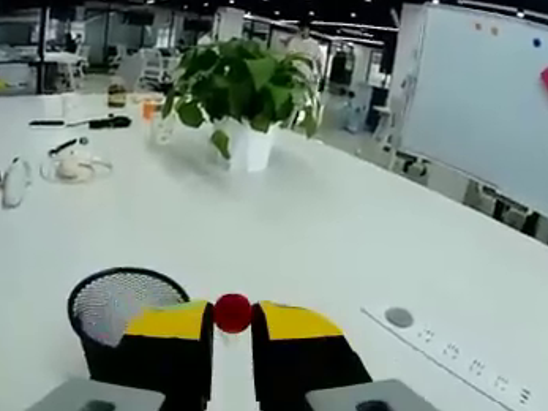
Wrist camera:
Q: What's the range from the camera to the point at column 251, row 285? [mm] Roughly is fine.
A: Approx. 423 millimetres
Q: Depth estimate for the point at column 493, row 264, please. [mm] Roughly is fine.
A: Approx. 566 millimetres
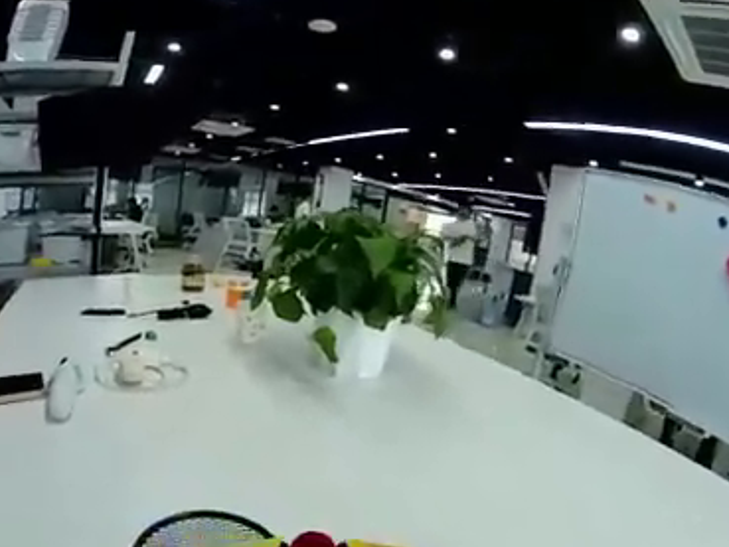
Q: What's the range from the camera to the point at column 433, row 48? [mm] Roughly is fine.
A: Approx. 3157 millimetres
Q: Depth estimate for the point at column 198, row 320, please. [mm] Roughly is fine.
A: Approx. 999 millimetres
